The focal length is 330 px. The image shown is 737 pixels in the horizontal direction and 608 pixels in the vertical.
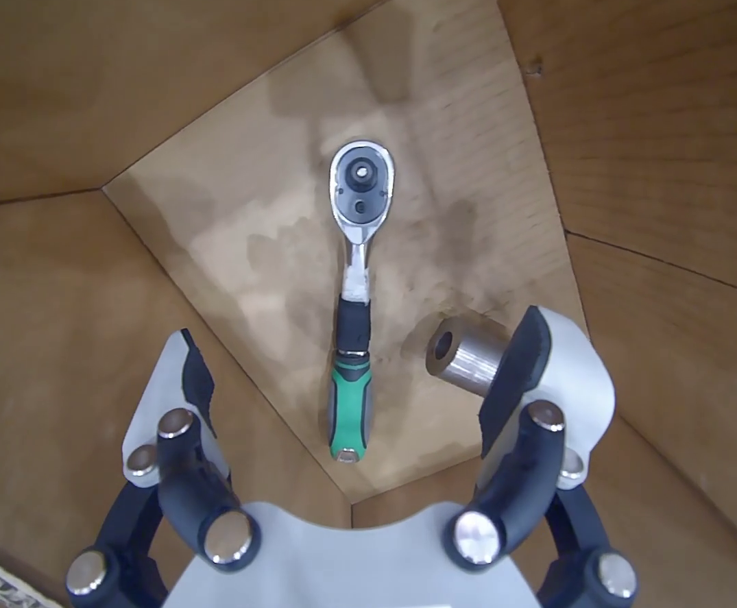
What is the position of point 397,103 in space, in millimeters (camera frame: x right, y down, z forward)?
(15, -108, 177)

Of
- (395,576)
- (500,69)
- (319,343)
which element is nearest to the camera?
(395,576)

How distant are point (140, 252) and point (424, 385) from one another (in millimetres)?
211

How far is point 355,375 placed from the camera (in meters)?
0.222

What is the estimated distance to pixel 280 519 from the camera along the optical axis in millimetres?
70

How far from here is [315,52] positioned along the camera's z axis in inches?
6.48

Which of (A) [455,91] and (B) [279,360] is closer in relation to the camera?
(A) [455,91]

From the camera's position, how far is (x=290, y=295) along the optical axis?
0.221 metres

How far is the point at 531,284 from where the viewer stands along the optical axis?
0.730ft

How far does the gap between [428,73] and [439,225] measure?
85mm

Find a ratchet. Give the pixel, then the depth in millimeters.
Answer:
(354, 291), 204 millimeters

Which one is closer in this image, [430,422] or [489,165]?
[489,165]

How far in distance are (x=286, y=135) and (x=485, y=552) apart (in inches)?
7.74

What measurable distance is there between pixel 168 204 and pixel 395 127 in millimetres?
142

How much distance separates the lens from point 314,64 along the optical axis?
0.548 ft

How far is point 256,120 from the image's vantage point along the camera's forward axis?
0.178 metres

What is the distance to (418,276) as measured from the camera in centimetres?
21.8

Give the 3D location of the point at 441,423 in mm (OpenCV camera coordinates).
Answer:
(56, 97, 266)
